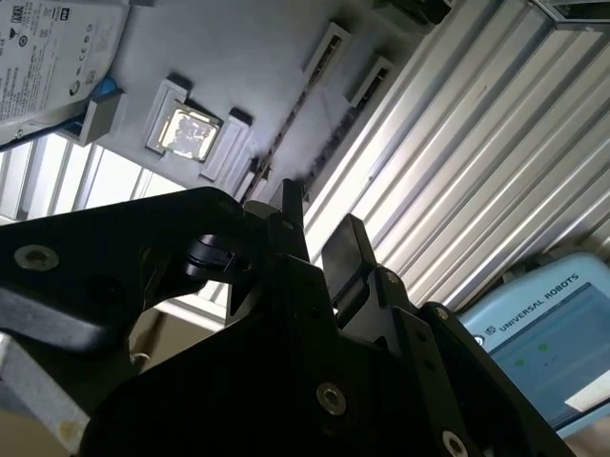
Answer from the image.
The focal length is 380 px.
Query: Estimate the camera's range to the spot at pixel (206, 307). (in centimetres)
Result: 36.8 centimetres
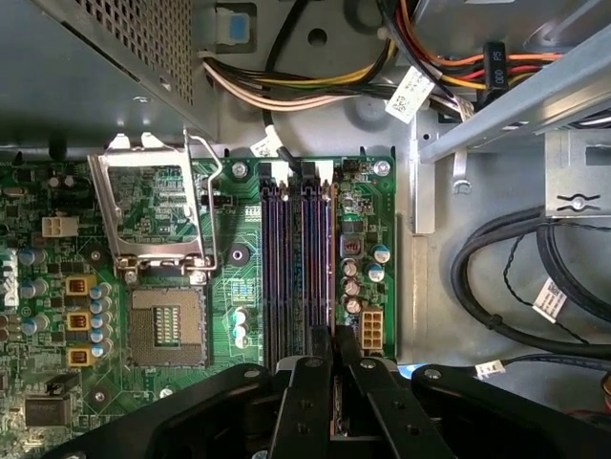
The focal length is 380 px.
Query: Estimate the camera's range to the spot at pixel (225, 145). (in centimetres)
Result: 20.2 centimetres
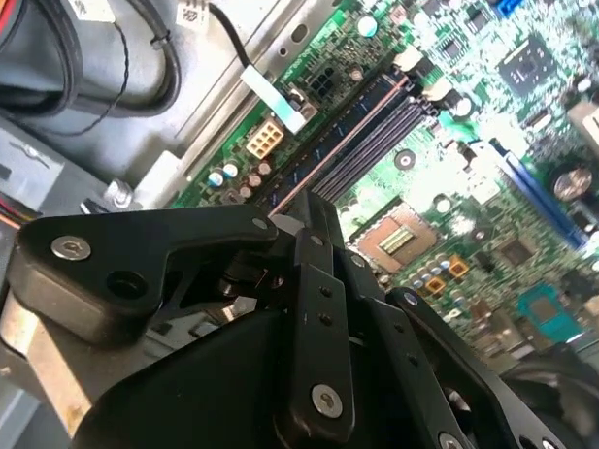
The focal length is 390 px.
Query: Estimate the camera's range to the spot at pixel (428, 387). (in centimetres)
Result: 7.5 centimetres
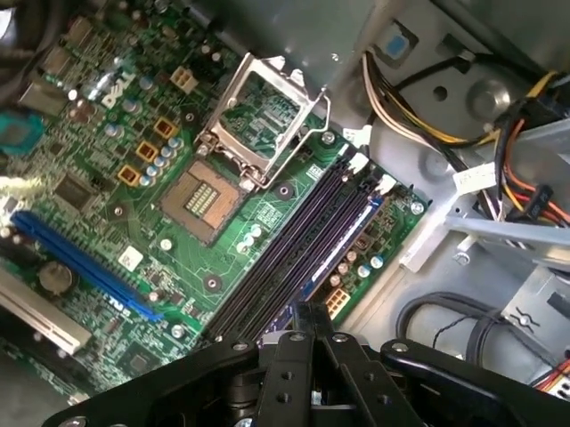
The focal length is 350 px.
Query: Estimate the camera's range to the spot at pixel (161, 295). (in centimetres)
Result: 22.5 centimetres
